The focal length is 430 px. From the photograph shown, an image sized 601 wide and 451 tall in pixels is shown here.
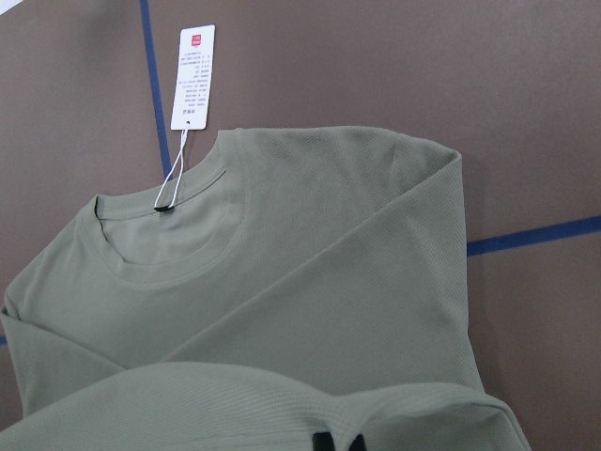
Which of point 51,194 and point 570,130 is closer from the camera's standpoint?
point 570,130

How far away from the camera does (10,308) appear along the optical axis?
50.1 cm

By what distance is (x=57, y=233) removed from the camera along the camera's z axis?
482 mm

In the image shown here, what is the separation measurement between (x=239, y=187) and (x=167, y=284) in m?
0.119

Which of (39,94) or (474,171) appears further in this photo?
(39,94)

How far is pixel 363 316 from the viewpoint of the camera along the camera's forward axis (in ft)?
1.113

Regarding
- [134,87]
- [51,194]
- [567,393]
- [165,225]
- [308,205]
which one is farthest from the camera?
[51,194]

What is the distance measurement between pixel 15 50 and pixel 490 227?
579 mm

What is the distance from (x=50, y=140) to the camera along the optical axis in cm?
49.7

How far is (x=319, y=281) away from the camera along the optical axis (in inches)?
13.95

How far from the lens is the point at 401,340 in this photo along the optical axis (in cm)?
32.8

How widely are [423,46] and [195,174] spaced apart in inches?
8.99

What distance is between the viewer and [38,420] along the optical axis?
299mm

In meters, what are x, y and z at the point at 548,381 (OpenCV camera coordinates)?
(0.166, 0.105, 0.290)

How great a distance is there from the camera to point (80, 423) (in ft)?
0.920

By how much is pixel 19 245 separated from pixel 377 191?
424mm

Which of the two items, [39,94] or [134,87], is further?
[39,94]

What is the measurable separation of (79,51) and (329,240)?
0.368m

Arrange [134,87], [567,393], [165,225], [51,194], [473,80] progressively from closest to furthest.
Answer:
[567,393] < [473,80] < [165,225] < [134,87] < [51,194]

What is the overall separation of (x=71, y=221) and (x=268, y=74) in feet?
0.880

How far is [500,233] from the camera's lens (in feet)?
1.010

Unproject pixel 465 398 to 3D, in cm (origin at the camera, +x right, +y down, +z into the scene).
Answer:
(8.5, 9.0, 22.5)

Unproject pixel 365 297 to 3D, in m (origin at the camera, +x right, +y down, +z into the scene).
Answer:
(0.050, 0.057, 0.340)
